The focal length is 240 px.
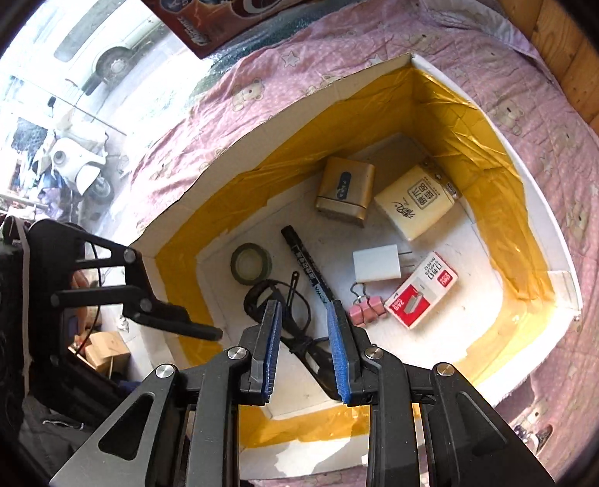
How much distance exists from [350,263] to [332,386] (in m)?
0.126

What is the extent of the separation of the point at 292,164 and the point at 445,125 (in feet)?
0.456

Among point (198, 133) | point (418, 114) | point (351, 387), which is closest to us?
point (351, 387)

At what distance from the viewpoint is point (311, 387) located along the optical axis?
0.227 m

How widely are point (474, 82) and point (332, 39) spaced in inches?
8.63

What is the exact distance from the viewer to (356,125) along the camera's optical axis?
19.2 cm

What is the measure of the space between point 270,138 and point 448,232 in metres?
0.184

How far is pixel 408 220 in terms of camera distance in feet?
0.690

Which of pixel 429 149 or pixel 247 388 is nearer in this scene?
pixel 247 388

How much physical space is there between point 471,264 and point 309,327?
6.91 inches

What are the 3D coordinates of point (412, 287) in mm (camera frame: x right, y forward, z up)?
(103, 201, -40)

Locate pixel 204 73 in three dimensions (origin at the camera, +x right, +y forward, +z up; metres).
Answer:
(-0.186, 0.353, 0.330)

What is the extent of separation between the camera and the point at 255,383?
6.7cm

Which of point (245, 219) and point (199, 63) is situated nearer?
point (245, 219)

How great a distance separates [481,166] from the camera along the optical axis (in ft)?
0.451

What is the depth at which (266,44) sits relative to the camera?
0.315 m

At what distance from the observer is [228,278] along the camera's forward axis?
256 mm

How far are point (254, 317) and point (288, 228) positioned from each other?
10.0 centimetres

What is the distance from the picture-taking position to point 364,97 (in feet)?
0.528

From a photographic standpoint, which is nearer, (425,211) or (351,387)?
(351,387)

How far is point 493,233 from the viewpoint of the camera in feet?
0.534

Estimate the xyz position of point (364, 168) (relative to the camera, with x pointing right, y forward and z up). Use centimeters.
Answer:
(6.0, 20.9, 6.9)

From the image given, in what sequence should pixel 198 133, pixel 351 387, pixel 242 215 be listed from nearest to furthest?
1. pixel 351 387
2. pixel 242 215
3. pixel 198 133
